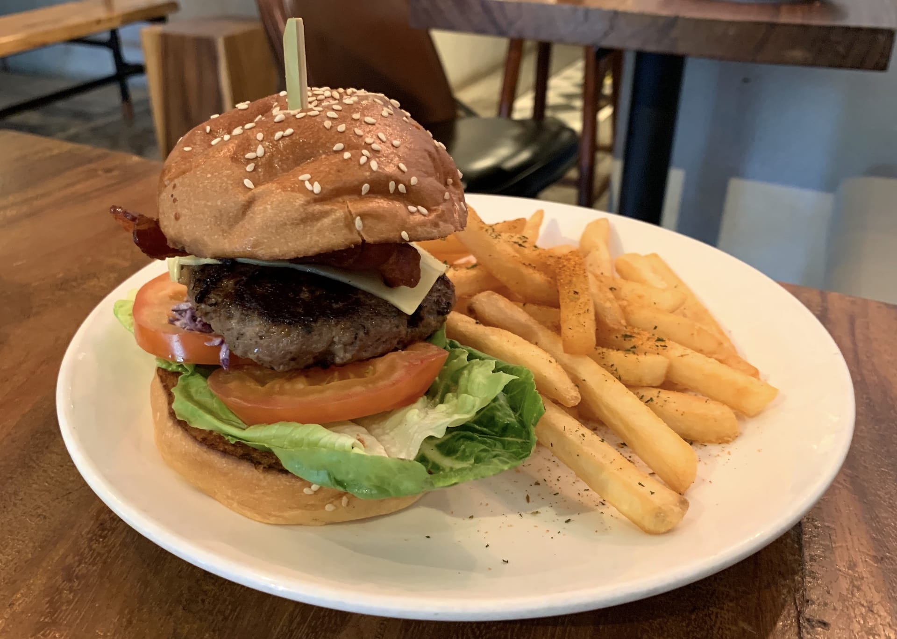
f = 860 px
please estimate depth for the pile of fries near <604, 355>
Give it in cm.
~32.3 cm
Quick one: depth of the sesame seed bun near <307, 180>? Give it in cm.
~27.5 cm
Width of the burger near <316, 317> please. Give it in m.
~0.100 m
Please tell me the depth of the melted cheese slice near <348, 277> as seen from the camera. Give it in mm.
~301 mm
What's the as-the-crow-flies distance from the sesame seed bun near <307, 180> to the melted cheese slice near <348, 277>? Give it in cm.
~4.1 cm
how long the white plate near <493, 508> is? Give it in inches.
~9.5 in
